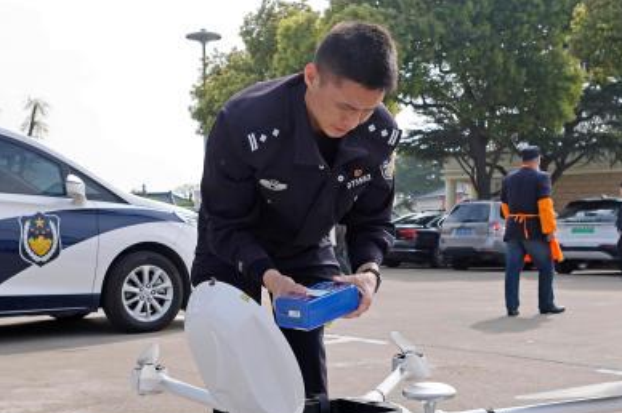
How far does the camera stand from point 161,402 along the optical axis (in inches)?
168

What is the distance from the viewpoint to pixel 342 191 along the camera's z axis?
2466 millimetres

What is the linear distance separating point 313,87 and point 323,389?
0.96 metres

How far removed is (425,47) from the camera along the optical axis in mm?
25260

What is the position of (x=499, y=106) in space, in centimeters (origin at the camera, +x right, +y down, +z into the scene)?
(558, -295, 2590)

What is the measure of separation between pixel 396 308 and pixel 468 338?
7.72ft

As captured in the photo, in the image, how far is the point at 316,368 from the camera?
2.63 metres

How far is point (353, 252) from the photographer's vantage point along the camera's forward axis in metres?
2.72

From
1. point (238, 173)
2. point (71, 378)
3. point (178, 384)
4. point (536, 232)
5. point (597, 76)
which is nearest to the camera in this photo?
point (238, 173)

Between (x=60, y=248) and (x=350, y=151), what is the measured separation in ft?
15.0

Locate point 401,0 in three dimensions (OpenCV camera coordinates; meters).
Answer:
(2.63, -5.97, 25.62)

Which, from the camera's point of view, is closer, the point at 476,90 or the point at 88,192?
the point at 88,192

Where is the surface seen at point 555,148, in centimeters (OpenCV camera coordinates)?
(873, -207, 3111)

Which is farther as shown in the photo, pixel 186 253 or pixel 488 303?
pixel 488 303

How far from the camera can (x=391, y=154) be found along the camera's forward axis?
2603 millimetres

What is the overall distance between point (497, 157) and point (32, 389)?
27167mm

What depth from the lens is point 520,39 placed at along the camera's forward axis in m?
24.9

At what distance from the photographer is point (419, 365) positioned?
9.28 ft

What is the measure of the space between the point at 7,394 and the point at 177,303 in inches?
105

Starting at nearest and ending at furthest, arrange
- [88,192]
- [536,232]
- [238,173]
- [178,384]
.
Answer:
[238,173], [178,384], [88,192], [536,232]

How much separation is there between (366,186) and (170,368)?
3.06 meters

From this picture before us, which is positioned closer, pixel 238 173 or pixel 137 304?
pixel 238 173

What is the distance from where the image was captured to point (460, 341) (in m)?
6.52
